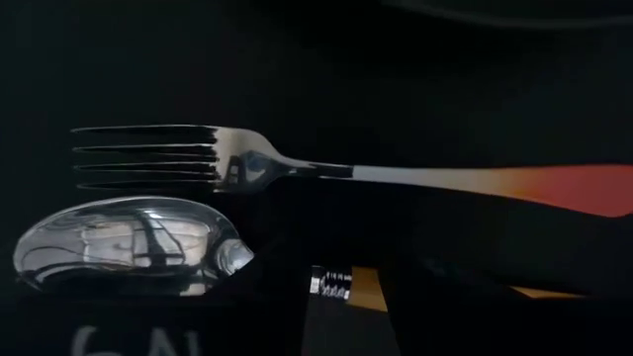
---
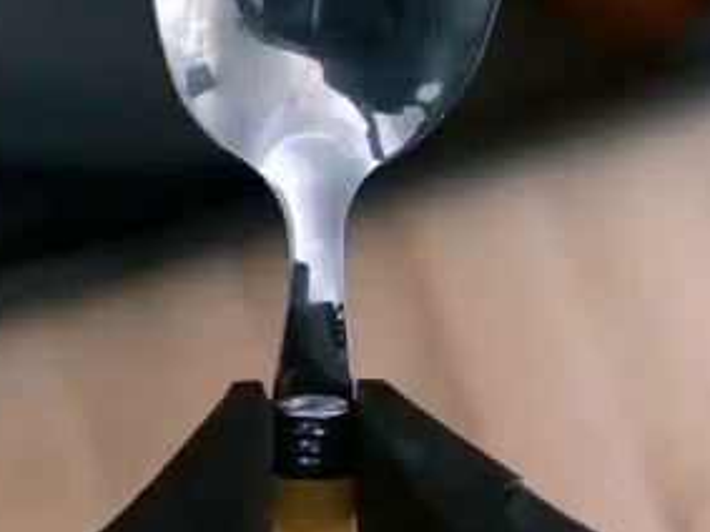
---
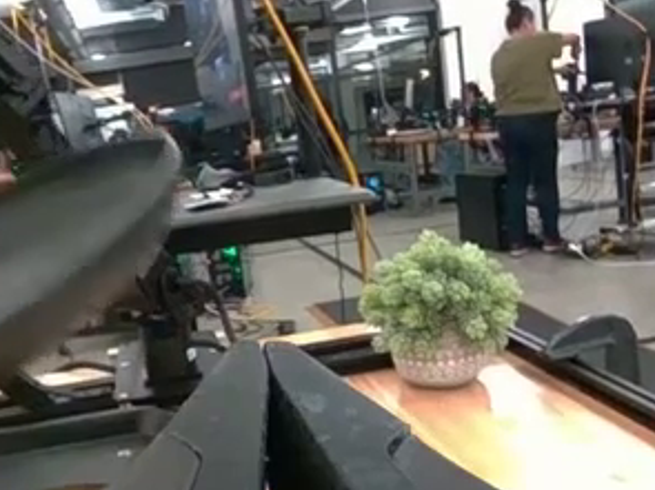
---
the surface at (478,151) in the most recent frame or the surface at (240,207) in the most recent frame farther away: The surface at (478,151) in the most recent frame
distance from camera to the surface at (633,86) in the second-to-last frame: 22.8 centimetres
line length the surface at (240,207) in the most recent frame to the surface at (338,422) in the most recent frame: 120.4 centimetres
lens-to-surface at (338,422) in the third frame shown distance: 7.9 centimetres
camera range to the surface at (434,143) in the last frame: 579.4 centimetres
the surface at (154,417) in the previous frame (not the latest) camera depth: 18.7 centimetres
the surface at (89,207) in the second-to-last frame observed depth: 18.6 centimetres
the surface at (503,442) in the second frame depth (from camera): 21.8 centimetres
